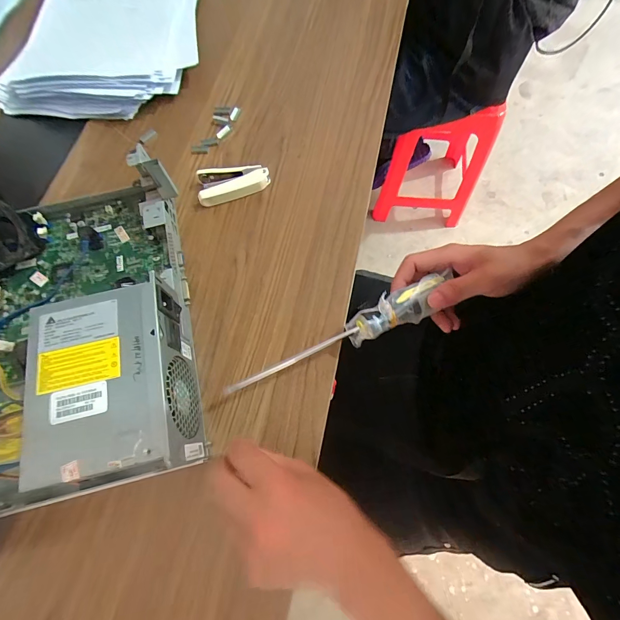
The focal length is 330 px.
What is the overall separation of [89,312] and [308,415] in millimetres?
220

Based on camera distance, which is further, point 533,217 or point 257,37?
point 533,217

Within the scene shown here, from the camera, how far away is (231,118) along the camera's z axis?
18.32 inches

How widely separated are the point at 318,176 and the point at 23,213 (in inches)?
13.78

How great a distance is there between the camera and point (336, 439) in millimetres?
413

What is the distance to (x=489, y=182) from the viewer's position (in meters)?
1.288

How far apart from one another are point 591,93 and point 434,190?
3.067 feet

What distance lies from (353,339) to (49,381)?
10.49 inches

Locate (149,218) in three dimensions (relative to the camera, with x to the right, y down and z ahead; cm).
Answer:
(-17.7, -10.1, 36.5)

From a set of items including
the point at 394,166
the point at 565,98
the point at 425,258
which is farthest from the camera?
the point at 565,98

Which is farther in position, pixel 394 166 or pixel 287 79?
pixel 394 166

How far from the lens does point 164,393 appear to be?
263mm

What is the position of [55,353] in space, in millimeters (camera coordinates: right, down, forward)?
(-210, 36, 272)

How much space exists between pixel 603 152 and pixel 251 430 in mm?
1806

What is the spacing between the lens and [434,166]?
1.276 metres

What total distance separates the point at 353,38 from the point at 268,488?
2.191ft

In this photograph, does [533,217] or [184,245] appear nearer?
[184,245]

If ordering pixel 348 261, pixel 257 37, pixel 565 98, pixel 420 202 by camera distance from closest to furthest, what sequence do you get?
pixel 348 261, pixel 257 37, pixel 420 202, pixel 565 98

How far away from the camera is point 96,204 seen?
402mm

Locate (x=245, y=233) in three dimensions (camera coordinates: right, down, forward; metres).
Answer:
(-0.078, -0.093, 0.400)

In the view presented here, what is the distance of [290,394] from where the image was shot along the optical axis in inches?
13.21

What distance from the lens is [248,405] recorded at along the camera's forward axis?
1.086ft

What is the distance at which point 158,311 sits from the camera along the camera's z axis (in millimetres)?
286
